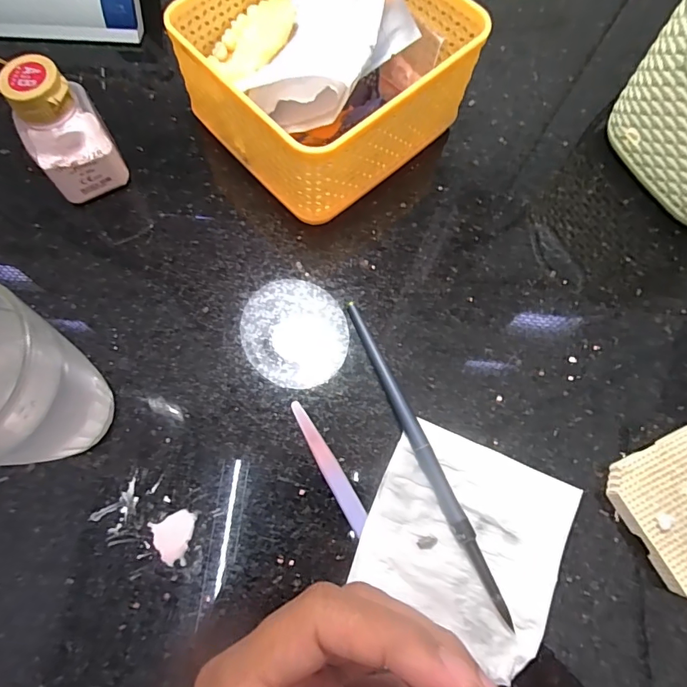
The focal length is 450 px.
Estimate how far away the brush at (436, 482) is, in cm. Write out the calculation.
Edge pixels: (349, 302), (513, 630)
Real size parallel to the image plane ≈ 18.2 cm
Apparent size = √((513 − 349)² + (630 − 302)²) = 367 px
Depth = focal length × real size / apparent size = 450 × 18.2 / 367 = 22.3 cm
